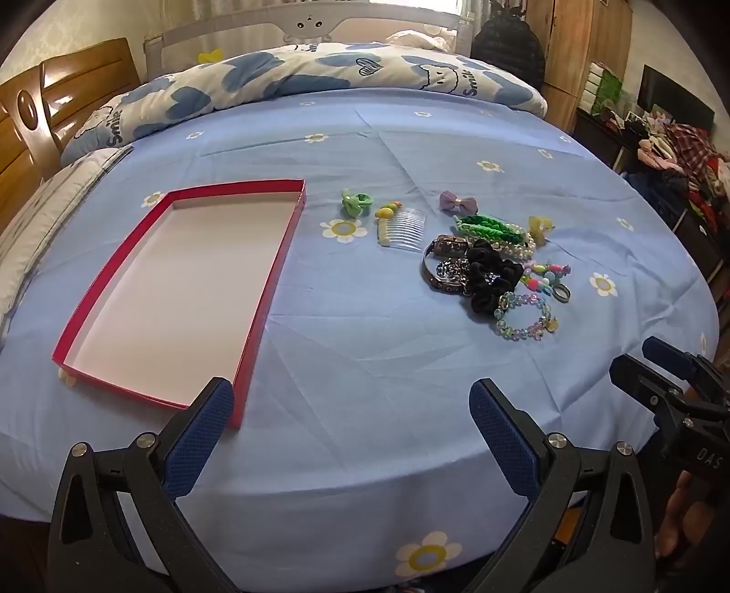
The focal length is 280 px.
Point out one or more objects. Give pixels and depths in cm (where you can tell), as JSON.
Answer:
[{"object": "purple bow", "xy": [458, 202], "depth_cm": 31.4}, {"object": "wooden headboard", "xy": [27, 123]}, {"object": "shallow red box", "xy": [274, 255]}, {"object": "clear comb", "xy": [409, 227]}]

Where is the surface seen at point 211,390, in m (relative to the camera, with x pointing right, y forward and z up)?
(-0.052, 0.092, -0.034)

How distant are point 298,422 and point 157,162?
629 mm

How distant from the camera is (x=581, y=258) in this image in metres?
0.279

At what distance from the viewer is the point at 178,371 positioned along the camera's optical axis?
18.4cm

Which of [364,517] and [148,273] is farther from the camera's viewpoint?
[148,273]

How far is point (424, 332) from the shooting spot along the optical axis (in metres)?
0.212

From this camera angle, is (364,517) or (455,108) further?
(455,108)

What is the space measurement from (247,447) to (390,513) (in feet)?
0.317

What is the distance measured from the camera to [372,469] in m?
0.145

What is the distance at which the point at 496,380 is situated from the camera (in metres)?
0.181

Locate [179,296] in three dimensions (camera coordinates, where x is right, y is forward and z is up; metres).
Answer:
(-0.165, 0.233, 0.004)

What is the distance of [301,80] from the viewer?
679 mm

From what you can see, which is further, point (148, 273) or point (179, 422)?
point (148, 273)

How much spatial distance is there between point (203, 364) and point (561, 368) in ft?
0.943

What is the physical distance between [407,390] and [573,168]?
29.76 inches

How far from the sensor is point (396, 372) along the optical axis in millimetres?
190

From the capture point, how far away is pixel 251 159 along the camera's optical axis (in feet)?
1.386
